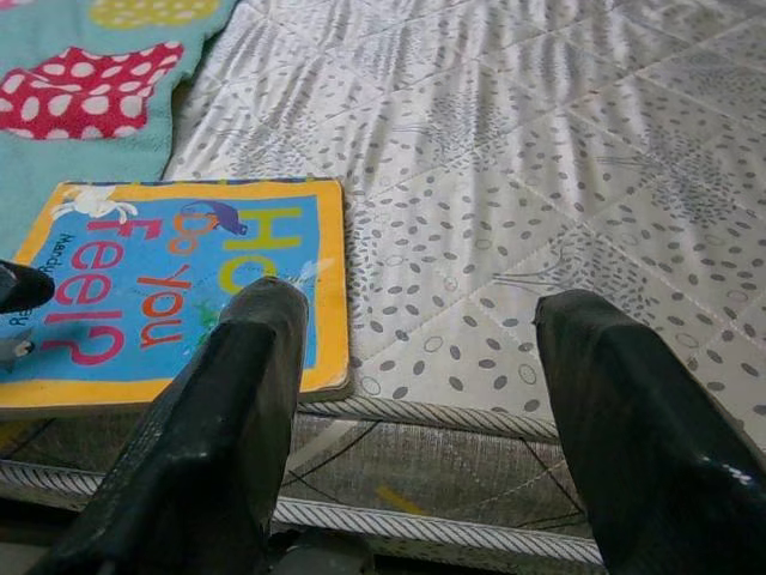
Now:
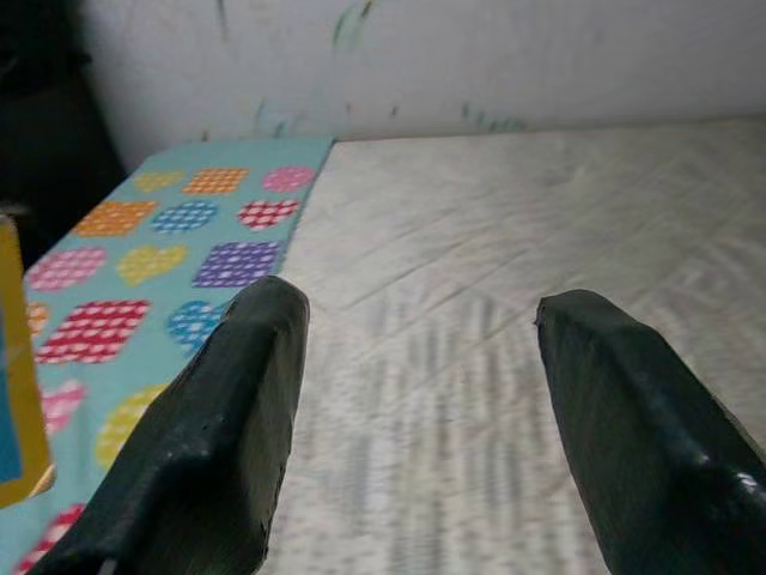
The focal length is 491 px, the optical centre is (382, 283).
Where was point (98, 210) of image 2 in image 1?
out of view
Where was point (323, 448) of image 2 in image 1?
[357, 31]
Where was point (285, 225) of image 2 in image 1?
out of view
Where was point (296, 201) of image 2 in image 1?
out of view
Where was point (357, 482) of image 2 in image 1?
[395, 54]
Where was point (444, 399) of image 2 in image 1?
[495, 9]
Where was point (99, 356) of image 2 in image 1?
out of view
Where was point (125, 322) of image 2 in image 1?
out of view
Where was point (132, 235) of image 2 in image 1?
out of view
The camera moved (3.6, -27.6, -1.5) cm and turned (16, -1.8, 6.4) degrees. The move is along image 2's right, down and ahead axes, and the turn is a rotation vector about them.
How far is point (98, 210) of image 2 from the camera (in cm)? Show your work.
Same point in image 1: out of view, so can't triangulate
Estimated depth ≈ 102.1 cm
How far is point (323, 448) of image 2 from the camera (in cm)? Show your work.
Same point in image 1: (357, 31)
Lens distortion: small
With the camera's turn undone = (357, 31) rotated by (-16, 1.8, -6.4) degrees = (356, 189)
Disparity in y = 189 - 448 = -259 px
Pixels from centre = 189 - 283 = -94 px
Depth = (focal length × move down - pixels from centre × move ahead) / disparity = (491 × (-27.6) - (-94) × (-1.5)) / (-259) = (-13551.6 - 141) / (-259) = -13692.6 / (-259) = 52.9 cm
